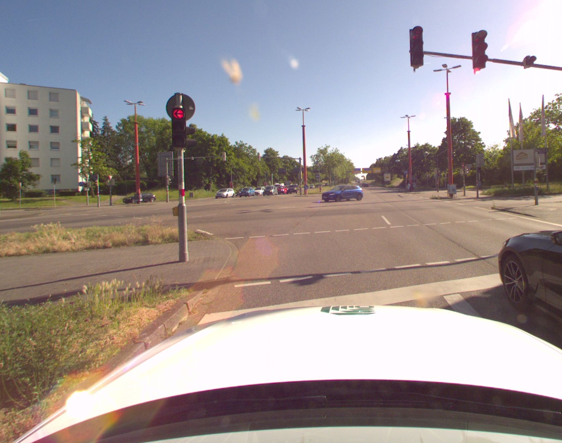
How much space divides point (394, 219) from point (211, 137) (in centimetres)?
5845

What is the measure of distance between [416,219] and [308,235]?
17.7 ft

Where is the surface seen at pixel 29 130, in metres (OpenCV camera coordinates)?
(-43.32, -16.45, 66.15)

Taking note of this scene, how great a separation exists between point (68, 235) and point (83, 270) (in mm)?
4761

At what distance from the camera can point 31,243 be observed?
33.7ft

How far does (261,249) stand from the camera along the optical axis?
8.40m

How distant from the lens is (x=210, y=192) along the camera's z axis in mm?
71715

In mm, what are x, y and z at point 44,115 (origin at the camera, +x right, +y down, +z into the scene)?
(-38681, -18052, 61914)

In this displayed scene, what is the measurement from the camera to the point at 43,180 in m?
63.0

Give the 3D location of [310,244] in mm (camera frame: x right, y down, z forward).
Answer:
(853, 592, 8599)

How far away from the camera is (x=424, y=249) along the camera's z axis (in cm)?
729

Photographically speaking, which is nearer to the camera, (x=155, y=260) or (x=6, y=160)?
(x=155, y=260)

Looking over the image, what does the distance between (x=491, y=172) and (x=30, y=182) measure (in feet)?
250

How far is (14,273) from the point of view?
7.56 metres

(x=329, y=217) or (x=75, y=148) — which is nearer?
(x=329, y=217)

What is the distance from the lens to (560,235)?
2.73 m

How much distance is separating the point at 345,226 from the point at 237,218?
5.95 meters

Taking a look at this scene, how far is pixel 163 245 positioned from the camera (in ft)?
31.9

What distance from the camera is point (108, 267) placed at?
7.43m

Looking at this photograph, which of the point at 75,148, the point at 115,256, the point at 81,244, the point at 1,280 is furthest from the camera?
the point at 75,148

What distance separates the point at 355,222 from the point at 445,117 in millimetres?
22604

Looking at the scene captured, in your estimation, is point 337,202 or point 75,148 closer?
point 337,202

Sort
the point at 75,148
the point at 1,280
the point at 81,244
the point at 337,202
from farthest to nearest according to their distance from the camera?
1. the point at 75,148
2. the point at 337,202
3. the point at 81,244
4. the point at 1,280
